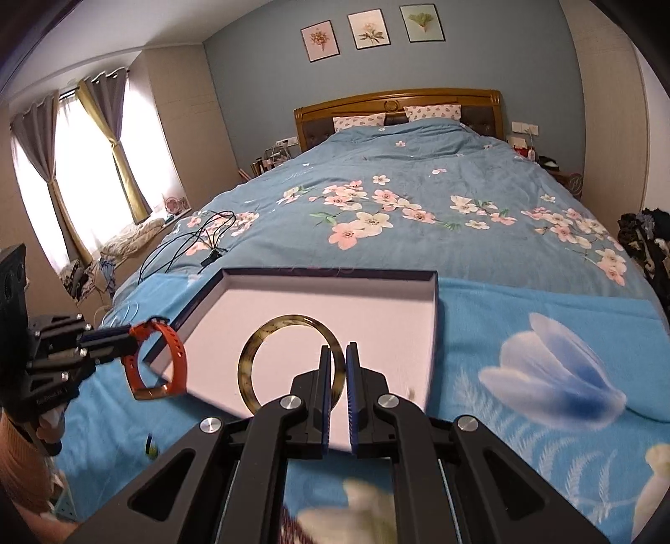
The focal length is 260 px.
What's the range from the camera to pixel x=458, y=144? No need to be exact.
=> 1.3 m.
How far off is pixel x=550, y=263 from whoever took this picture? No need to be exact.
=> 0.4 m.
Which is at a greater distance from the camera, pixel x=301, y=129 or pixel x=146, y=255?
=> Pixel x=301, y=129.
What's the spatial distance between pixel x=173, y=427 and pixel x=146, y=255? No need to be exact.
=> 2.2 m.
How far from the camera would you say pixel x=173, y=427 is? No need to be exact.
=> 0.2 m.
